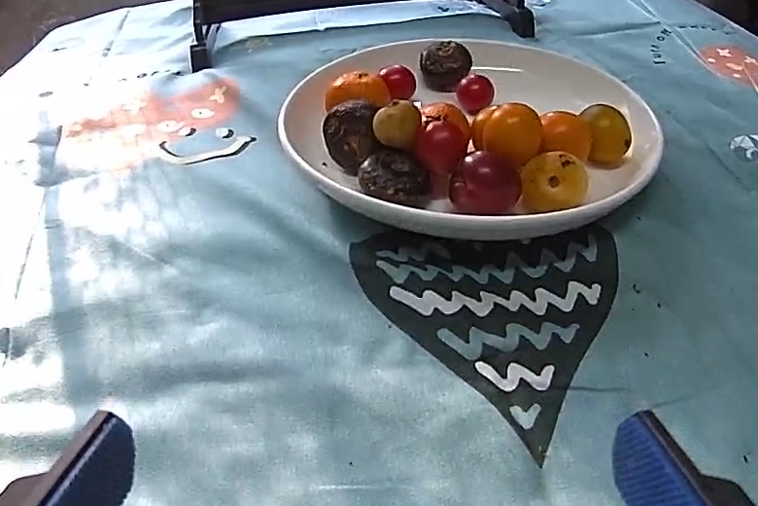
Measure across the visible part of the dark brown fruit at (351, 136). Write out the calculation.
Actual size: about 4.5 cm
Edges: (349, 101), (354, 173)
Size in pixels = sqrt((354 - 349)^2 + (173 - 101)^2) = 72 px
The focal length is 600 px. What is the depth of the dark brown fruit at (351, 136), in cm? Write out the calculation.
Distance from the camera = focal length * actual size / size in pixels = 600 * 4.5 / 72 = 37.5 cm
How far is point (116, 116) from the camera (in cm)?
46.2
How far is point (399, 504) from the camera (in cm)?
21.3
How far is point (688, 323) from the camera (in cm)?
27.3
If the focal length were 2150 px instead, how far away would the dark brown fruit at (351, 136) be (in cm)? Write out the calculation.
Distance from the camera = focal length * actual size / size in pixels = 2150 * 4.5 / 72 = 134.4 cm
